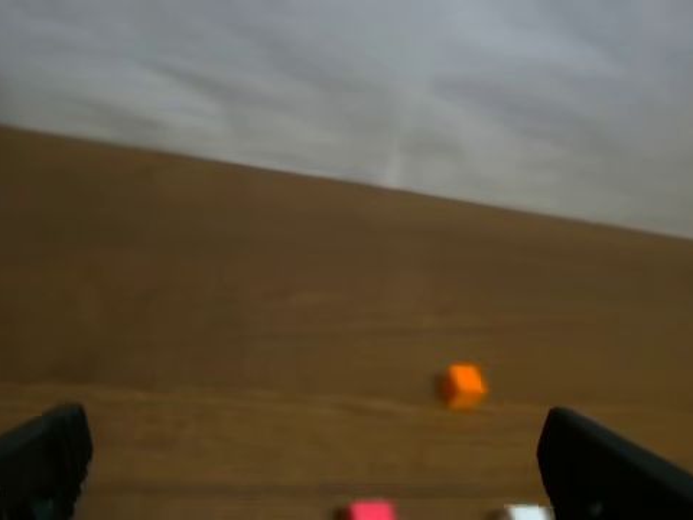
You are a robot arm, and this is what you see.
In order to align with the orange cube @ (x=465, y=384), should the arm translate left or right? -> right
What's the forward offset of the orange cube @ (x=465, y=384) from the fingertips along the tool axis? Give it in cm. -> about 24.7 cm
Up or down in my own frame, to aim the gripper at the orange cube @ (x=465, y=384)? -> down
